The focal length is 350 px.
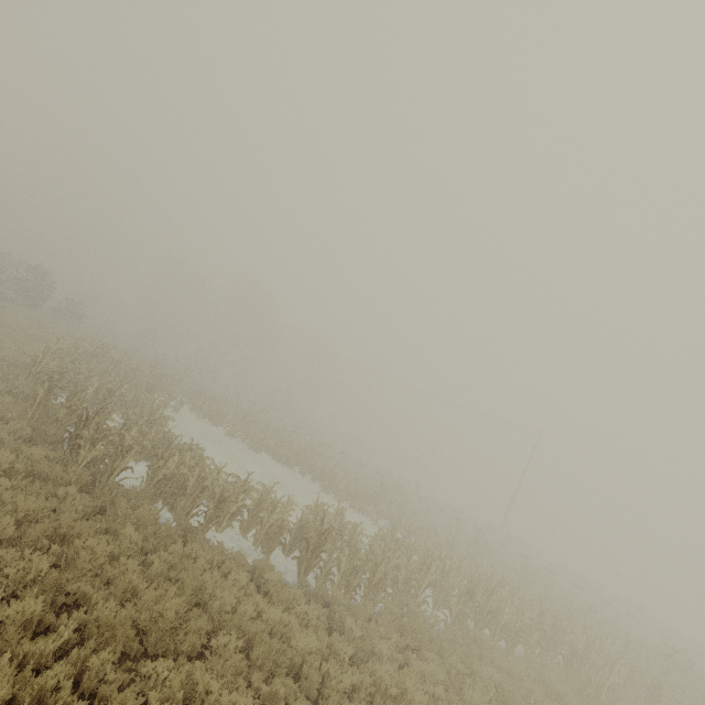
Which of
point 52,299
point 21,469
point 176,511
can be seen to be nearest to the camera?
point 21,469

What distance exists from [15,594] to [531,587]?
21767 millimetres

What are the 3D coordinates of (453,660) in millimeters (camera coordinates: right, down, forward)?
(2692, 8223, 9414)

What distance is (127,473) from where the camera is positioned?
12086 mm

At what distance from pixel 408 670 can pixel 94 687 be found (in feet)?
21.2

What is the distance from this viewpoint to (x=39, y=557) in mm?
5750

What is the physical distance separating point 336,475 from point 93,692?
725 inches

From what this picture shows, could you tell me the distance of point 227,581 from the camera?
7.82 m

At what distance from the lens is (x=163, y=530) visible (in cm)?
828

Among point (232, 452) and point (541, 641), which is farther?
point (232, 452)

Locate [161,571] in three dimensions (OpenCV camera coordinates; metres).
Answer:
(-3.97, 4.54, 7.32)

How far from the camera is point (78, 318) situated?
109ft

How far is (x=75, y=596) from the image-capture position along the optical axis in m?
5.94

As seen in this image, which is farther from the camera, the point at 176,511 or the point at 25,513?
the point at 176,511

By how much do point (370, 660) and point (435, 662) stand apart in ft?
8.19

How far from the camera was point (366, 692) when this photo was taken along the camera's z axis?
701cm

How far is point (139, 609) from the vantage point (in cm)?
609

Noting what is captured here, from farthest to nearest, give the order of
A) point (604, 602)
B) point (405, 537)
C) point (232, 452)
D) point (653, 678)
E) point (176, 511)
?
1. point (604, 602)
2. point (232, 452)
3. point (405, 537)
4. point (653, 678)
5. point (176, 511)

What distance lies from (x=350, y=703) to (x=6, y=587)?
6.09 metres

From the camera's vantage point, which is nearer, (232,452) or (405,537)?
(405,537)
